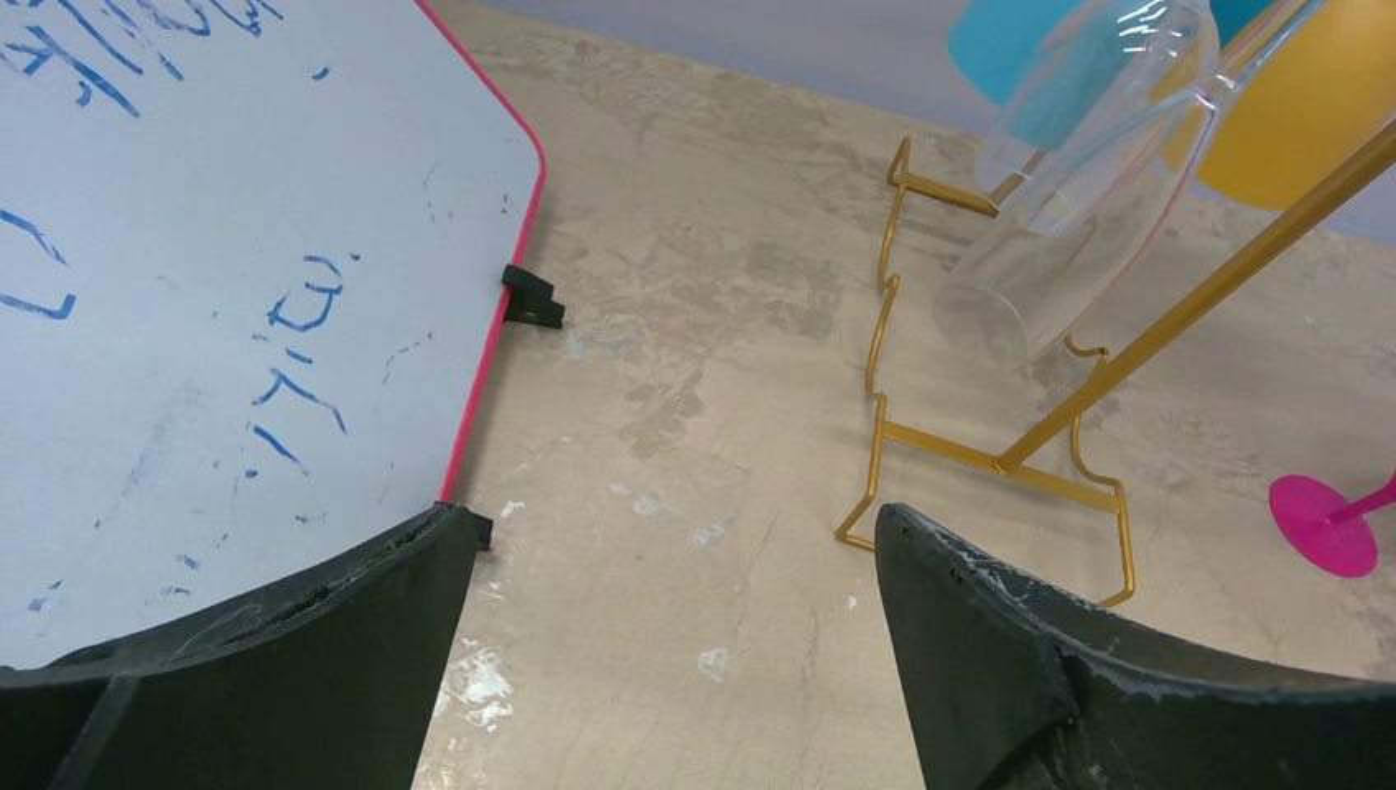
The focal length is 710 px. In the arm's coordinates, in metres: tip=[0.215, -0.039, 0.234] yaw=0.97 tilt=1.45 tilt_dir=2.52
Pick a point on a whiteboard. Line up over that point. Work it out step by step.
Whiteboard: pixel (274, 160)
Where the gripper would land: (602, 728)
Offset right in the image ~ -0.166 m
Offset up in the image ~ 0.191 m
Image right, in the arm's axes = (cos(yaw), sin(yaw)) = (cos(0.97), sin(0.97)) = (0.565, 0.825)
Image up, in the arm's axes = (-sin(yaw), cos(yaw)) = (-0.825, 0.565)
Move = offset right * image right + offset up * image up = -0.166 * (0.565, 0.825) + 0.191 * (-0.825, 0.565) = (-0.251, -0.029) m
New position = tip + move = (0.215, -0.039) + (-0.251, -0.029) = (-0.036, -0.068) m
Distance to move = sqrt((-0.251)**2 + (-0.029)**2) = 0.253 m
Lined up before moving (within 0.02 m)? 0.253 >= 0.02, so no
